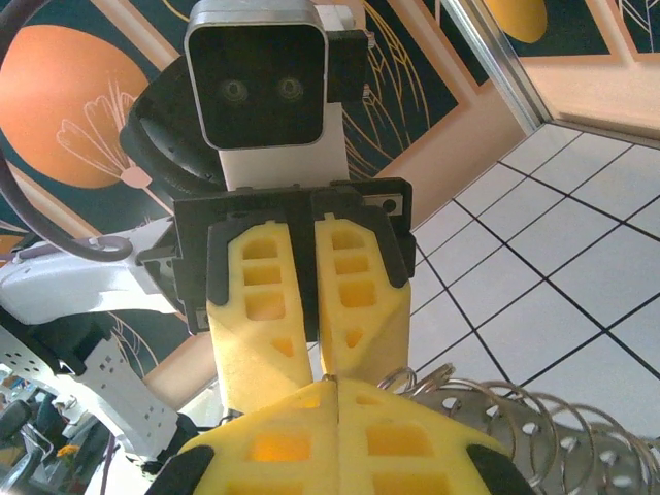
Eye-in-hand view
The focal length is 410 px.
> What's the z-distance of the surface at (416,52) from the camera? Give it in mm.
About 694 millimetres.
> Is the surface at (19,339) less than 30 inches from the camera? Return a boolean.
True
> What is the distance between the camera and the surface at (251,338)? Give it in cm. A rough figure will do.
Looks like 10 centimetres.
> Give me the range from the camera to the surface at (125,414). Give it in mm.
489 millimetres or so.
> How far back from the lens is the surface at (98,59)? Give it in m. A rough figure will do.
Somewhere near 0.65 metres.
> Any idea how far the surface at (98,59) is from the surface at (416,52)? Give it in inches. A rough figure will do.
~21 inches
